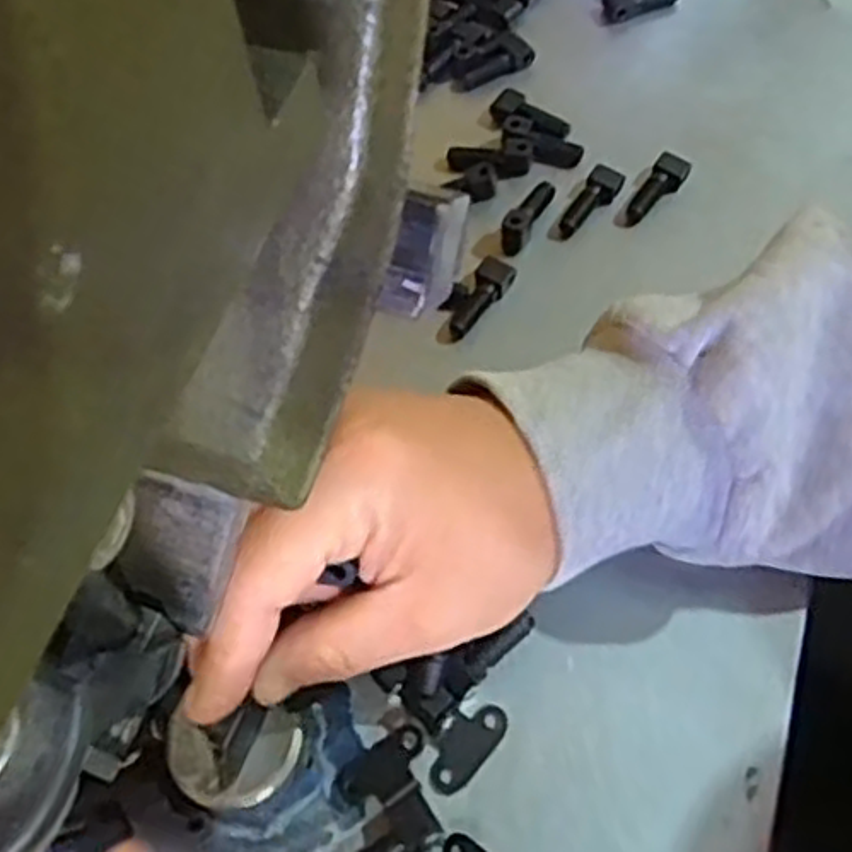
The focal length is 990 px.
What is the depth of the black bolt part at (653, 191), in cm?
41.2
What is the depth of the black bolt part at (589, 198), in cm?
40.9
